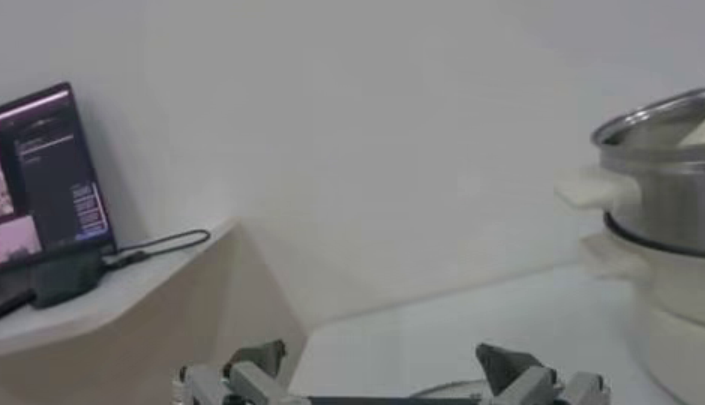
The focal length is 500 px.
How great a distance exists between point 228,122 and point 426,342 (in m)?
0.41

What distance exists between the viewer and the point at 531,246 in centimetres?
69.3

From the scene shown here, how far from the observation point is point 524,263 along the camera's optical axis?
69.8cm

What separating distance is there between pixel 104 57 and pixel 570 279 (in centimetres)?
72.4

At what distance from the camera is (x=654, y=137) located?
0.44 metres

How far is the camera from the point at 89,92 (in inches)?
29.22

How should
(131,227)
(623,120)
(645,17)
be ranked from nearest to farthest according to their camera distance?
(623,120)
(645,17)
(131,227)

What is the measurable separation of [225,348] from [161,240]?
23.6 centimetres

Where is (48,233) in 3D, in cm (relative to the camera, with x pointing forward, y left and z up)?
(73.8, 45.2, -4.6)

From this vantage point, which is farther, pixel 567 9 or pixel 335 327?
pixel 335 327

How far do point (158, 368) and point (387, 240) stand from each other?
0.45m

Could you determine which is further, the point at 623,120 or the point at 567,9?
the point at 567,9

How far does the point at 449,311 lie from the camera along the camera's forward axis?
0.67 meters

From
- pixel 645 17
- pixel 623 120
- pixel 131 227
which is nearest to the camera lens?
pixel 623 120

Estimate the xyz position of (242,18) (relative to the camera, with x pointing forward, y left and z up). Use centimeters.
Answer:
(69.0, 15.0, 24.9)

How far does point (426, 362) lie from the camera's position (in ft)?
1.87

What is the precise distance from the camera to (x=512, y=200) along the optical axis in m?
0.68

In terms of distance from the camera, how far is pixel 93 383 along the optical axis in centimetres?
84.3

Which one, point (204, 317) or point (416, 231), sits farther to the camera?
point (204, 317)

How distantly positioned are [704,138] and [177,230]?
678 millimetres

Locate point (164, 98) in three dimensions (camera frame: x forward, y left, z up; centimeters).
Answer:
(72.8, 27.2, 15.0)

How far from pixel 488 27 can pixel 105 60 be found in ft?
1.77

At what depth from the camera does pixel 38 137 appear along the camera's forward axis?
0.73 meters
